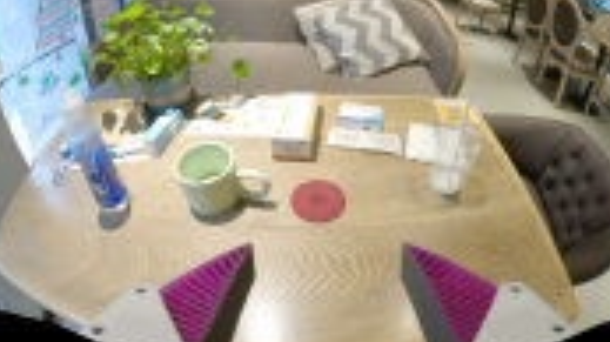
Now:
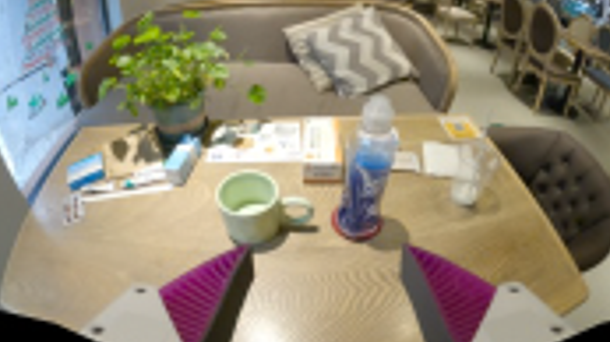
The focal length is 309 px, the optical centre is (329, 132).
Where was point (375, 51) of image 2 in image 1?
[383, 33]
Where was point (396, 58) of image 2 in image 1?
[406, 40]
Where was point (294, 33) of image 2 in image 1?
[303, 13]
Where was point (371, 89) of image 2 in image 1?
[378, 72]
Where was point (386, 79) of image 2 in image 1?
[393, 61]
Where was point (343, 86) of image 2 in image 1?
[350, 68]
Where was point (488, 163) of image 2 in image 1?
[470, 149]
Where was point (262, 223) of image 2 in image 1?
[216, 194]
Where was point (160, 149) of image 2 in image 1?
[145, 121]
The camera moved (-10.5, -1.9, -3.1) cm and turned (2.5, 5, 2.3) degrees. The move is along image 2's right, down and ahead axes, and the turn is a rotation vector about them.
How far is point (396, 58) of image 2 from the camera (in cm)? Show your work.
Same point in image 1: (406, 40)
Lens distortion: small
Corrected for the turn = (406, 40) rotated by (-2.5, -5, -2.3) degrees = (374, 54)
Disparity in x = 374 - 396 = -22 px
Pixels from centre = 374 - 329 = 45 px
Depth = (focal length * move right - pixels from centre * move ahead) / disparity = (309 * (-10.5) - 45 * (-3.1)) / (-22) = (-3244.5 - (-139.5)) / (-22) = -3105 / (-22) = 141.1 cm
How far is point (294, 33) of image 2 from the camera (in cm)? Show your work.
Same point in image 1: (303, 13)
Lens distortion: too large to triangulate
Estimated depth: about 152.1 cm
